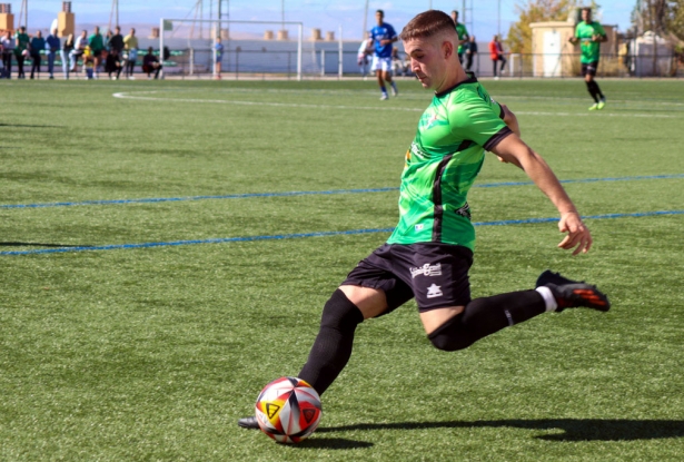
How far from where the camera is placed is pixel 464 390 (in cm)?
434

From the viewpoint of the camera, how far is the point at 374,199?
31.9 feet

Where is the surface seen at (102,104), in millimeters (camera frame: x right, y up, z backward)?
(-5060, 2683, -24344)

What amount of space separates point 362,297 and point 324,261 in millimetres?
2807

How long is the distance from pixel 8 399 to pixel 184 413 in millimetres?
666

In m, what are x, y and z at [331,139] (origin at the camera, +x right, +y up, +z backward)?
(-0.14, 1.25, -15.80)

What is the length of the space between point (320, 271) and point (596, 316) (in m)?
1.73

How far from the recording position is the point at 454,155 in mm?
4039

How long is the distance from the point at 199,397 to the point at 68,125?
1428 centimetres

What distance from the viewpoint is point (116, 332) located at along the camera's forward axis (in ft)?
16.8

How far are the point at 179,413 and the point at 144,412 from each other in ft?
0.41

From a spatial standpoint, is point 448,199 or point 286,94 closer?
point 448,199

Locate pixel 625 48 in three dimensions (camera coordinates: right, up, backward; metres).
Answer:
(16.69, 10.73, -67.69)

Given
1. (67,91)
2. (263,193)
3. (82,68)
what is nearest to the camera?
(263,193)

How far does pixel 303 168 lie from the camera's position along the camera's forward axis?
12.1m

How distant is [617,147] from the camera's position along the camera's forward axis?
48.0 feet

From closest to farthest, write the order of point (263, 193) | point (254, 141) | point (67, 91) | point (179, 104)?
1. point (263, 193)
2. point (254, 141)
3. point (179, 104)
4. point (67, 91)

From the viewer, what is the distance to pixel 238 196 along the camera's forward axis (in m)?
9.80

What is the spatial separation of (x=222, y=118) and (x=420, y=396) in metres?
16.1

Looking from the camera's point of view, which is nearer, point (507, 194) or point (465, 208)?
point (465, 208)

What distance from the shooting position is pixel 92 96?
2820cm

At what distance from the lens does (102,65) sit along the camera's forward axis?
5409 cm

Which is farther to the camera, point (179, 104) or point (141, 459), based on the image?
point (179, 104)
